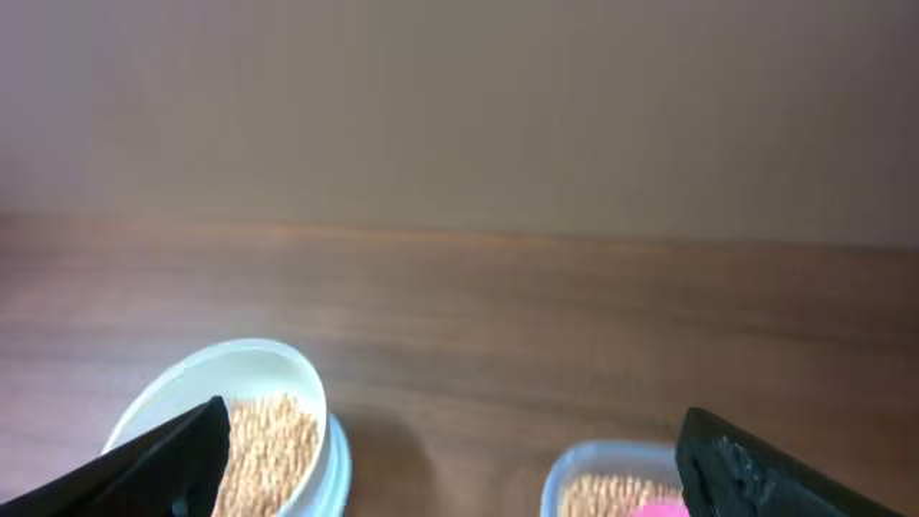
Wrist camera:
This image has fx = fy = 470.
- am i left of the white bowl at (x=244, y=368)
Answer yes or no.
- no
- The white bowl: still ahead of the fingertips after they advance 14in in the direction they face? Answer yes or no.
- no
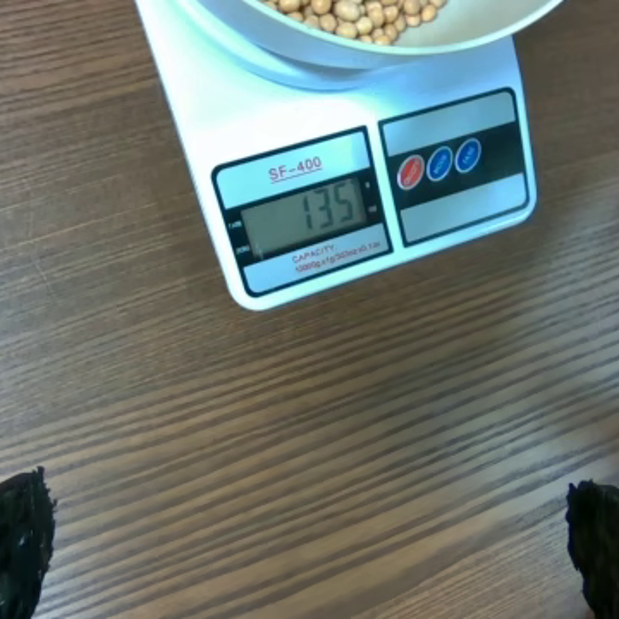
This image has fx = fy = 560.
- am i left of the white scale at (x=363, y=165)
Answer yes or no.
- yes
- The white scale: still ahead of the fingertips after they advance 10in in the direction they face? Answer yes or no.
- no
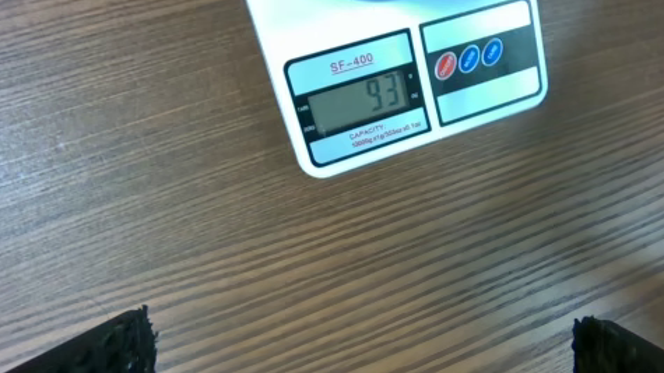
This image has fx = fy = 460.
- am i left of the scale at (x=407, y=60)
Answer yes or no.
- yes
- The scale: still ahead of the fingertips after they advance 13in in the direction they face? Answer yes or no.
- no
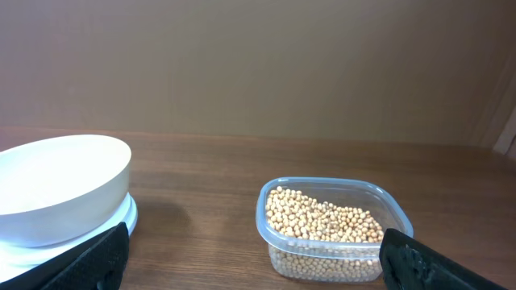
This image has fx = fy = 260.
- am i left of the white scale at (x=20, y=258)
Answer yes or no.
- no
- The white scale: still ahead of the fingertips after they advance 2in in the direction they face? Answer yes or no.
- yes
